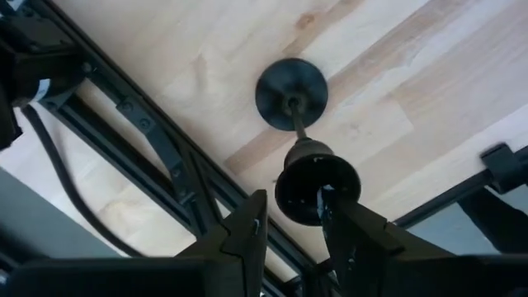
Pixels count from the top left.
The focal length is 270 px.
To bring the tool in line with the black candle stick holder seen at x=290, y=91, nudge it right.
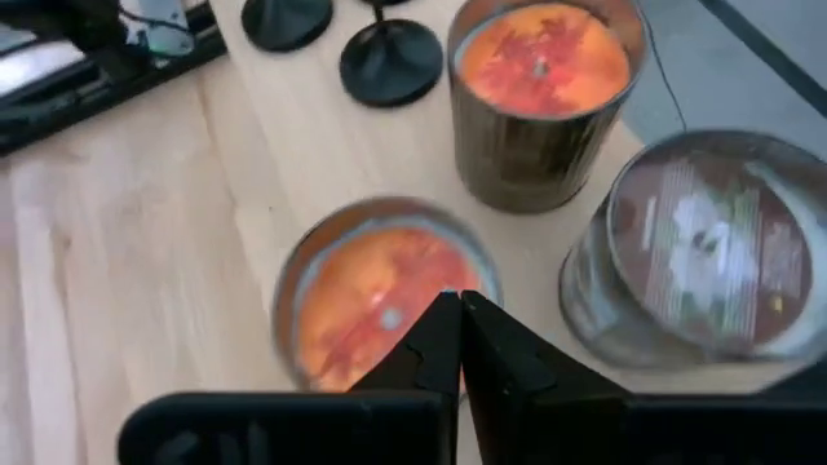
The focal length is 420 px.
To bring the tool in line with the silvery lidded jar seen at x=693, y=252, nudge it right.
